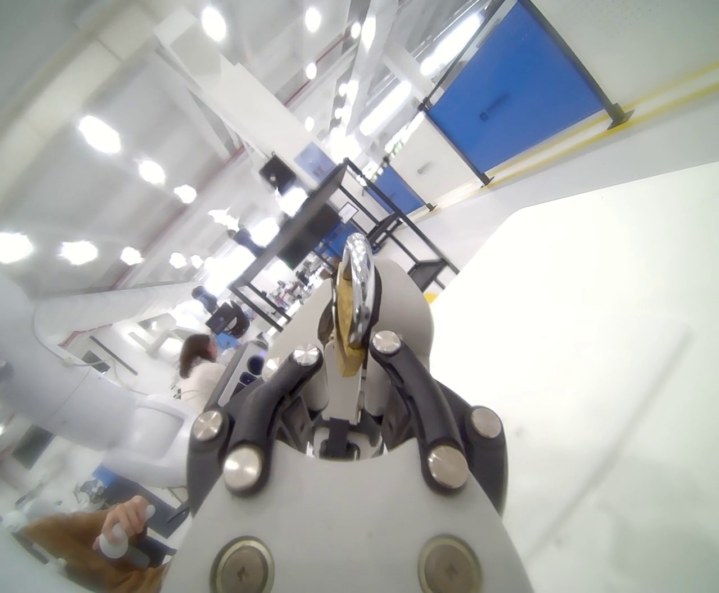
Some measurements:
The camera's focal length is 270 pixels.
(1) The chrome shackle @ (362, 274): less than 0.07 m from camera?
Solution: No
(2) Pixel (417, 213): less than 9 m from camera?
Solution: Yes
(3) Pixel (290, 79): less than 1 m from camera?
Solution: No
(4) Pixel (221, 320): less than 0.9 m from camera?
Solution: No
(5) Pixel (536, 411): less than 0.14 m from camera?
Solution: No
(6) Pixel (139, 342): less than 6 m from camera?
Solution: Yes
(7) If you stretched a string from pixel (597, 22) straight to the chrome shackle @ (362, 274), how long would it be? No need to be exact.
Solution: 2.5 m
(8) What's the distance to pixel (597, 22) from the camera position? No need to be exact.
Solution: 1.4 m
